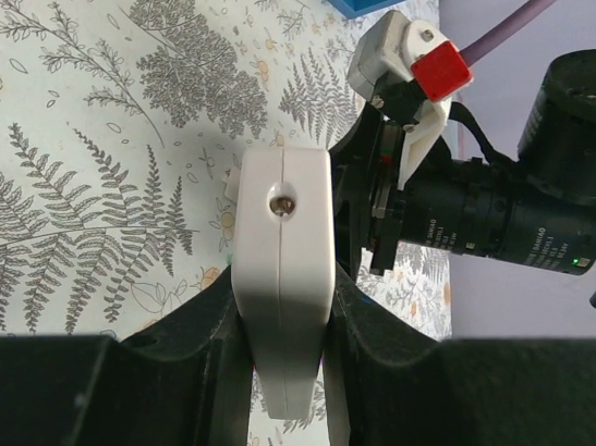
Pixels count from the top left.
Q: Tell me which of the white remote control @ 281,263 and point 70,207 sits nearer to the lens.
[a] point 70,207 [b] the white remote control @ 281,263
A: b
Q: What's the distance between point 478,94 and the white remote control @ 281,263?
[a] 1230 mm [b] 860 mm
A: b
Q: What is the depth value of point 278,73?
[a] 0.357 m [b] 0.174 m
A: a
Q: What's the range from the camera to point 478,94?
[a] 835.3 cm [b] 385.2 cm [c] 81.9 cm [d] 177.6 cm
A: c
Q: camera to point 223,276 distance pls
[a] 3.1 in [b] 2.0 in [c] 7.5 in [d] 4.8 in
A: d
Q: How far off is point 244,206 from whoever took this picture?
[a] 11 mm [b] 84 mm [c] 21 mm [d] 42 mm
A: b
